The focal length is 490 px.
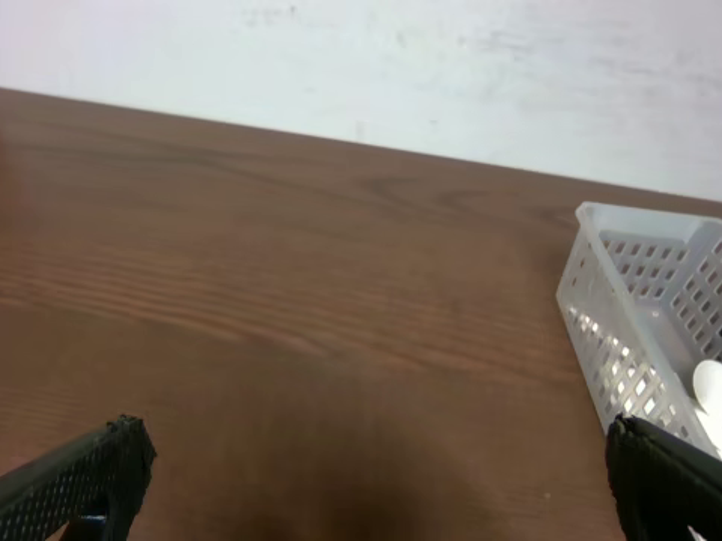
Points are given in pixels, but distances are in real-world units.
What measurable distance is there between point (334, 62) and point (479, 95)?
0.173 metres

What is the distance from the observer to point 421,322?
0.391 metres

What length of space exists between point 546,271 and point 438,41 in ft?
0.926

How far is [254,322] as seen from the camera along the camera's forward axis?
1.220 ft

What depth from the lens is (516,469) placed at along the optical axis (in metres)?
0.301

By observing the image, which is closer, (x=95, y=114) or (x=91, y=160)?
(x=91, y=160)

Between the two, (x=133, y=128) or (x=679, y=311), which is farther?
(x=133, y=128)

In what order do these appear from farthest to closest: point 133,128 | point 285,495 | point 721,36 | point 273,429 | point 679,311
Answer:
point 133,128 > point 721,36 > point 679,311 > point 273,429 > point 285,495

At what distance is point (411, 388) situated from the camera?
34.0 cm

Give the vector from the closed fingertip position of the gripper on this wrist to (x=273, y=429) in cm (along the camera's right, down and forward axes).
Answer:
(-5.6, 6.5, 21.0)

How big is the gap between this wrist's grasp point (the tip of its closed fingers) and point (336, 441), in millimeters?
221

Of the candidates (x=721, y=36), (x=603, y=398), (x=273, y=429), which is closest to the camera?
(x=273, y=429)

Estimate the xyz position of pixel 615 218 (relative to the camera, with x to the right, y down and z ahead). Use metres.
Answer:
(0.206, -0.042, 0.387)

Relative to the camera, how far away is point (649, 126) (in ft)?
1.858

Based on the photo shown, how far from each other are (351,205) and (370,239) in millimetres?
62

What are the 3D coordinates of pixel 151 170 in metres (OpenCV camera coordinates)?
(-0.222, -0.106, 0.522)

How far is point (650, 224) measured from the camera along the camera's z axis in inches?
15.32

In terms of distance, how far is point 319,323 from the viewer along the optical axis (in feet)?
1.239

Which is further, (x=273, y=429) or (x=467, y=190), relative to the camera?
(x=467, y=190)

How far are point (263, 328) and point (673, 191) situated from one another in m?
0.552

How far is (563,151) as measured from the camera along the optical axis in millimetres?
599

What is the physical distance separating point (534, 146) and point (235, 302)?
1.382 ft

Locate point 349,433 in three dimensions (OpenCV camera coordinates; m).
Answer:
(-0.007, 0.103, 0.308)

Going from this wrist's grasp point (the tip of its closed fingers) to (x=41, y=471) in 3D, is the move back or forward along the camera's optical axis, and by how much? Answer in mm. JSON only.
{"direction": "back", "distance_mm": 25}

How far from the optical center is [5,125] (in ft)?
1.849

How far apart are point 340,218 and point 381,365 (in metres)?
0.189

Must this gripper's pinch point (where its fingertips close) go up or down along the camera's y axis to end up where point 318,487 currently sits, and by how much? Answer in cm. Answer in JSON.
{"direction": "down", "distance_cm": 9.1}
